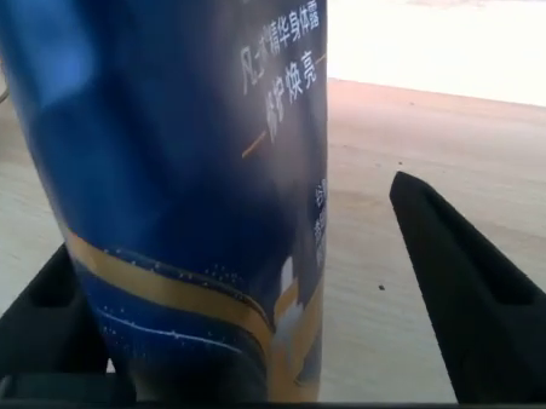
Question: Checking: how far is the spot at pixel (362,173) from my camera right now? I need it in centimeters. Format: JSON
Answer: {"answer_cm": 26.2}

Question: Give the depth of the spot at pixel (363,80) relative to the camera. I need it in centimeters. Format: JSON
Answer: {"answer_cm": 37.4}

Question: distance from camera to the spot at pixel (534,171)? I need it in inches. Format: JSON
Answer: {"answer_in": 10.7}

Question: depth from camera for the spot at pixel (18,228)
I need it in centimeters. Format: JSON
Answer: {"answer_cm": 20.8}

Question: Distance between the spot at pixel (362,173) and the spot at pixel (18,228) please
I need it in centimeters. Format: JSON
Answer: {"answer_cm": 21.0}

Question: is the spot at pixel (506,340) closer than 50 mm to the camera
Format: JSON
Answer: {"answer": false}

